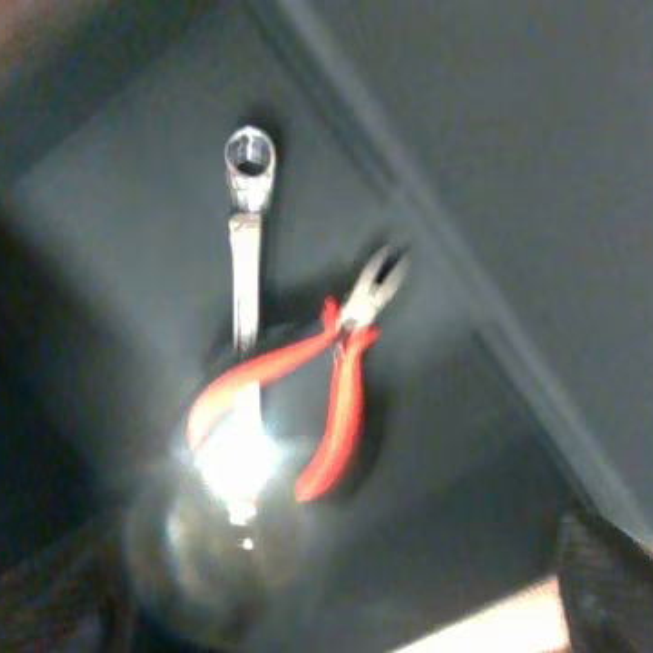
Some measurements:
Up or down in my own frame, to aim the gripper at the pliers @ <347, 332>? Move down.
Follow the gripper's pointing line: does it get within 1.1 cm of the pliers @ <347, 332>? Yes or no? no
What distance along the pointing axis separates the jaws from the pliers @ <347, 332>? Around 13.3 cm forward.
